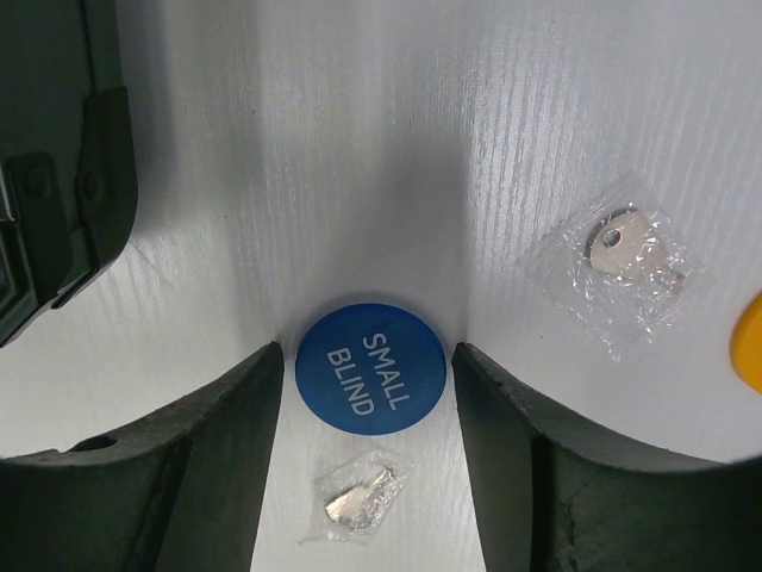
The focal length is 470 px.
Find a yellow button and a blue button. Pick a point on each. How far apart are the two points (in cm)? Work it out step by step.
Yellow button: pixel (750, 346), depth ≈ 14.6 cm
Blue button: pixel (370, 374), depth ≈ 14.6 cm
Offset in the image plane ≈ 12.0 cm
Depth offset = 14.6 − 14.6 = 0.0 cm
Straight-line distance = √(offset in the image plane² + depth offset²) = √(12.0² + 0.0²) = 12.0 cm
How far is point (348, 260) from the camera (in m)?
0.137
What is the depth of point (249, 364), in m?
0.122
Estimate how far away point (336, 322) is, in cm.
14.1
